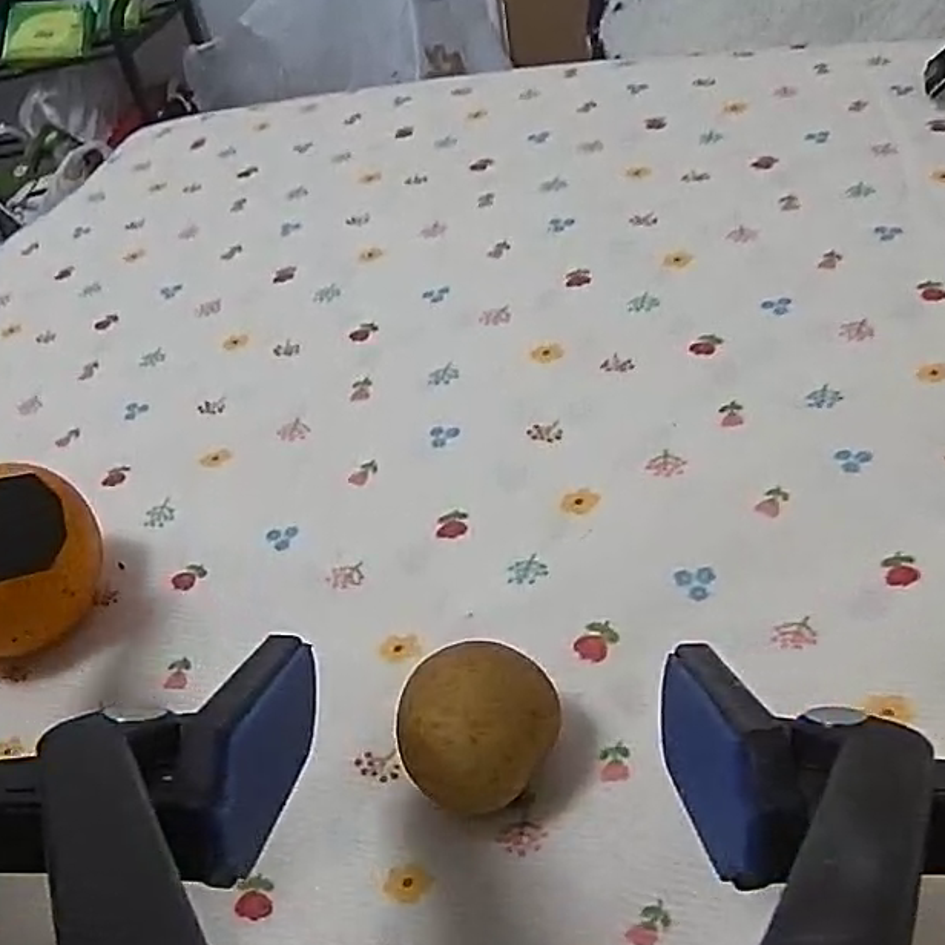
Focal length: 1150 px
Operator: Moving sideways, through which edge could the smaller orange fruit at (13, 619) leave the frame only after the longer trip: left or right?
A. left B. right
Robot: B
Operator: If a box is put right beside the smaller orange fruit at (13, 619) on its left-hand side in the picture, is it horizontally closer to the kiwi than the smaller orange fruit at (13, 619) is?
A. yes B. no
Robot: B
